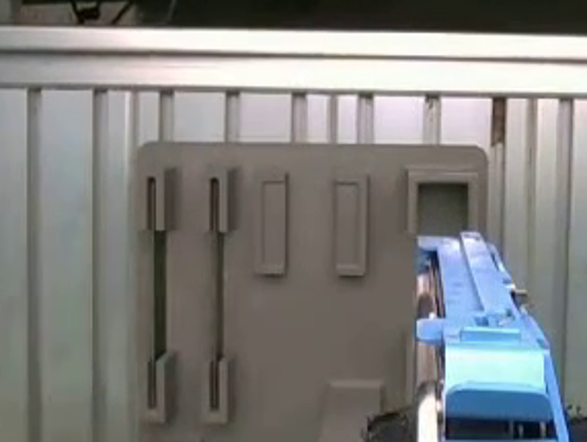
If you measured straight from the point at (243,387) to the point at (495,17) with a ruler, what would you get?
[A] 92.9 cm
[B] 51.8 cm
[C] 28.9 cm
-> [A] 92.9 cm
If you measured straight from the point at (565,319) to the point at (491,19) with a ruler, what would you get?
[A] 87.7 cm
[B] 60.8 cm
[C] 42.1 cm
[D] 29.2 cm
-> [A] 87.7 cm
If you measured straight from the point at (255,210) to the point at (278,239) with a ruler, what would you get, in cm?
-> 2.1 cm.
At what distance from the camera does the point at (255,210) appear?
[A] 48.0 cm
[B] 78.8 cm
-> [A] 48.0 cm
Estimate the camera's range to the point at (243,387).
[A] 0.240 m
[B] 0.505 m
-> [B] 0.505 m
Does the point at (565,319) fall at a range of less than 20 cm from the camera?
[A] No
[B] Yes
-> [A] No
